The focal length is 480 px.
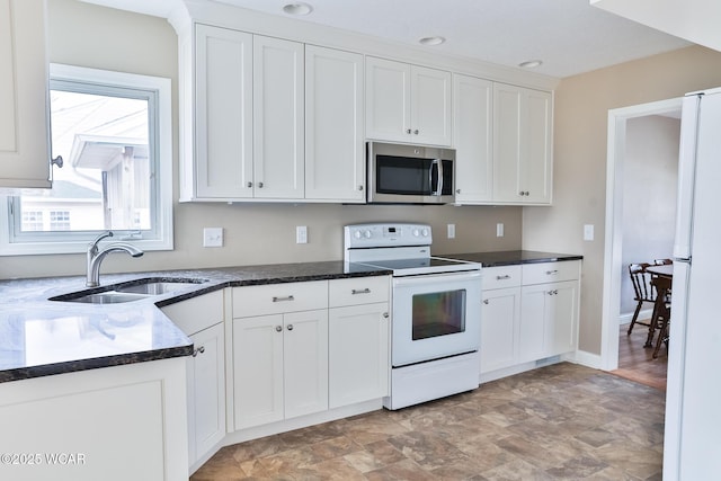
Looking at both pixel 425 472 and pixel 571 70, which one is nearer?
pixel 425 472

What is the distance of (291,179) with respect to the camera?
114 inches

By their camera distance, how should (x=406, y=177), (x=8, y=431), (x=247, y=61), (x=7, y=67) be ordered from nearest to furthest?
(x=8, y=431), (x=7, y=67), (x=247, y=61), (x=406, y=177)

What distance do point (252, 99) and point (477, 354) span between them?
2231mm

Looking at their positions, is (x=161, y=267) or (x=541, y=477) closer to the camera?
(x=541, y=477)

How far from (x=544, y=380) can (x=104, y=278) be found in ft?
10.1

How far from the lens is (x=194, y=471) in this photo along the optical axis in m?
2.29

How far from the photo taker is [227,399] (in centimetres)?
248

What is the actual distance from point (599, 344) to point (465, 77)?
2.38m

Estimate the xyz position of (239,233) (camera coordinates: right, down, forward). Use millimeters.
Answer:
(-775, -43, 3061)

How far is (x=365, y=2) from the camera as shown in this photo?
103 inches

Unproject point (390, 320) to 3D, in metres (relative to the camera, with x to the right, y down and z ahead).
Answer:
(0.18, 0.49, 2.95)

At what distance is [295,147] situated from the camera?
2.89m

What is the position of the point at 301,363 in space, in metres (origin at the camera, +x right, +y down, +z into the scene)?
(-0.33, 0.69, 2.68)

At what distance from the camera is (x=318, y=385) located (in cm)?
275

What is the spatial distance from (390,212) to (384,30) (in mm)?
1280

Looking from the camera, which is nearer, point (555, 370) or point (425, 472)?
point (425, 472)

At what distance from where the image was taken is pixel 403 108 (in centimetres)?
329

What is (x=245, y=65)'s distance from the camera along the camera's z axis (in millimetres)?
2713

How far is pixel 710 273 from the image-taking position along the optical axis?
183cm

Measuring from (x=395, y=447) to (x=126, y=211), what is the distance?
2.04m

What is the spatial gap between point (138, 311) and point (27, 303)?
54 centimetres

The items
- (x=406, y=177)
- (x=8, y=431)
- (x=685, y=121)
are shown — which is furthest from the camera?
(x=406, y=177)
